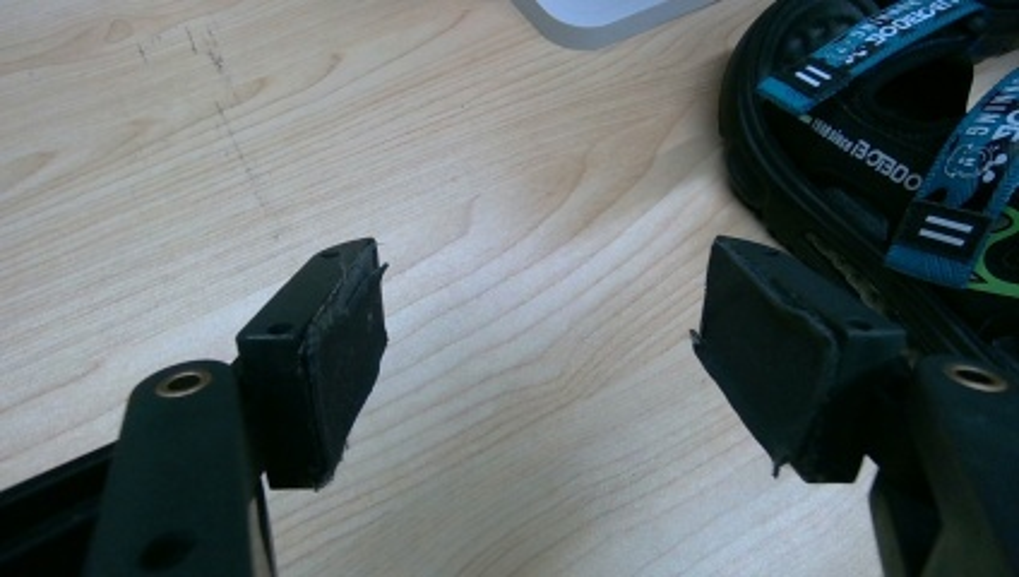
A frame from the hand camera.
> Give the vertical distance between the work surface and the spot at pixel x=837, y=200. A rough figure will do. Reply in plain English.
Its height is 3 centimeters.
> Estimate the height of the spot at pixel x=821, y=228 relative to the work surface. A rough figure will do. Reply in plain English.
It's 2 centimeters up.
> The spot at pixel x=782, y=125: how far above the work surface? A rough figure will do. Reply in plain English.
It's 3 centimeters up.
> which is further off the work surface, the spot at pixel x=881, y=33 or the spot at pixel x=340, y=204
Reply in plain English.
The spot at pixel x=881, y=33 is higher.
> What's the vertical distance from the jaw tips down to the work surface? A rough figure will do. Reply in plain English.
The tips are 7 centimeters up.
